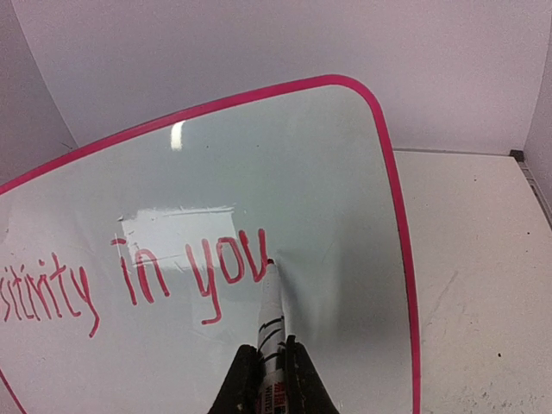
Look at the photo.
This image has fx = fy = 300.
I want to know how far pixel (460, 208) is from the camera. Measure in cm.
about 36.9 cm
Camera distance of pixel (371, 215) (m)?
about 0.140 m
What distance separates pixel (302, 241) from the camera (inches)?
about 5.6 in
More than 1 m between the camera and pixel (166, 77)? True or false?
false
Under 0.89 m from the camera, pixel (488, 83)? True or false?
true
